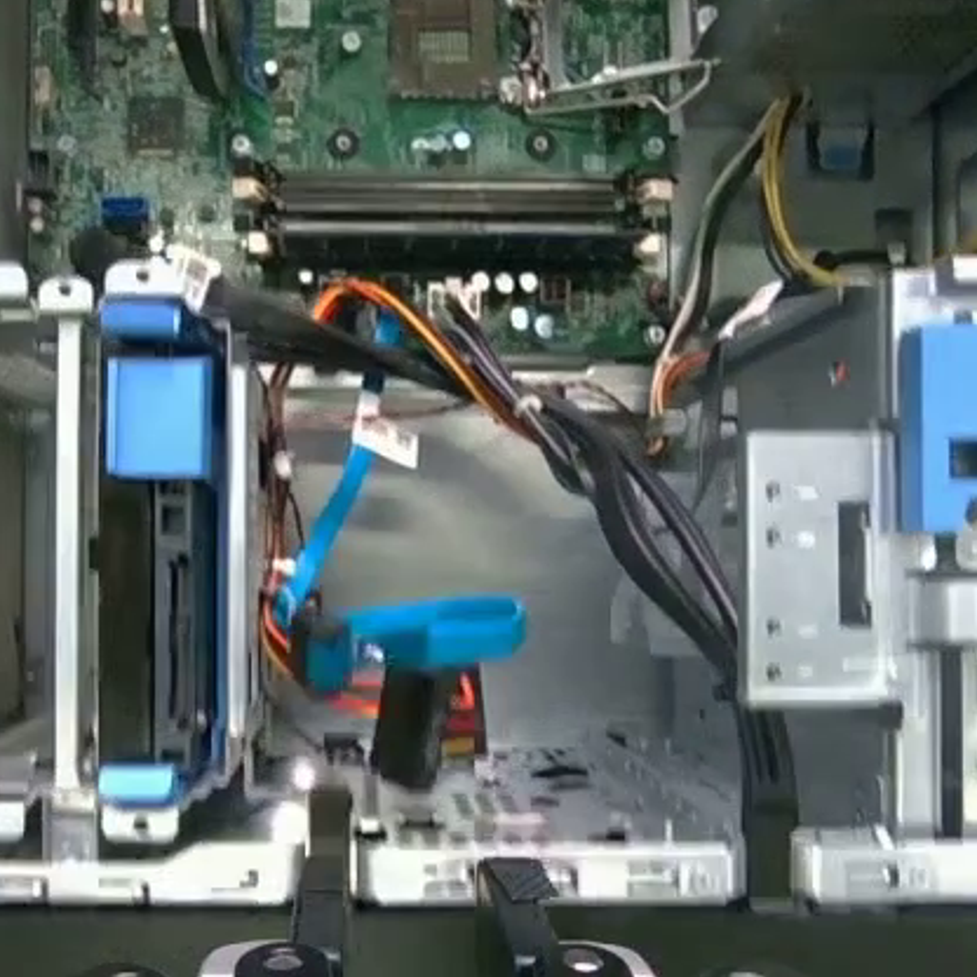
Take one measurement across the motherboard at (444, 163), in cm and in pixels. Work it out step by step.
Actual span ≈ 24.2 cm
Opposite edges: (31, 163), (668, 163)
Span in the image = 668 − 31 = 637 px
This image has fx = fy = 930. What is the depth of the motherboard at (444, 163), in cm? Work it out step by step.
Distance = focal length × actual span ÷ span in the image = 930 × 24.2 ÷ 637 = 35.3 cm
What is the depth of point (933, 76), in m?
0.328
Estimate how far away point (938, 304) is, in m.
0.208
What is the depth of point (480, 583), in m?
0.372
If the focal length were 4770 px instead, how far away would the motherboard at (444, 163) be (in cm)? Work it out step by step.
Distance = focal length × actual span ÷ span in the image = 4770 × 24.2 ÷ 637 = 181.2 cm
